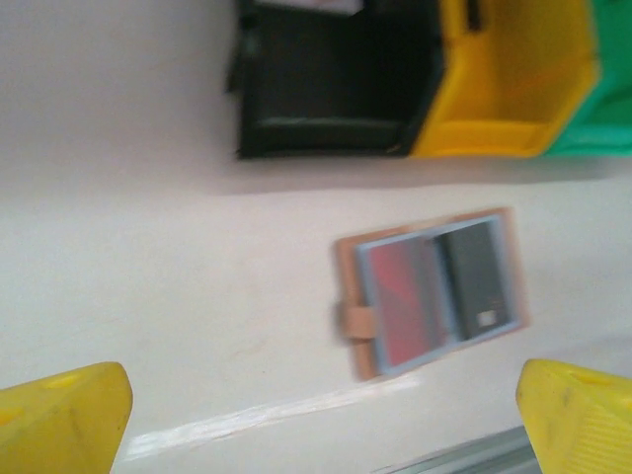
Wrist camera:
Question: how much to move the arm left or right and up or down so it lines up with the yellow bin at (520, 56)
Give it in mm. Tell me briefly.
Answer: 159 mm right and 68 mm up, then it's aligned.

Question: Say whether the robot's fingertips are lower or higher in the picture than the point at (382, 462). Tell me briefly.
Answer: The robot's fingertips are higher in the picture.

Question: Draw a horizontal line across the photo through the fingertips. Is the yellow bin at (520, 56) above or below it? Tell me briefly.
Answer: In the photo, the yellow bin at (520, 56) is above the fingertips.

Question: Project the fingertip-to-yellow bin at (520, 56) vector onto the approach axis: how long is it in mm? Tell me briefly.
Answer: Still 269 mm.

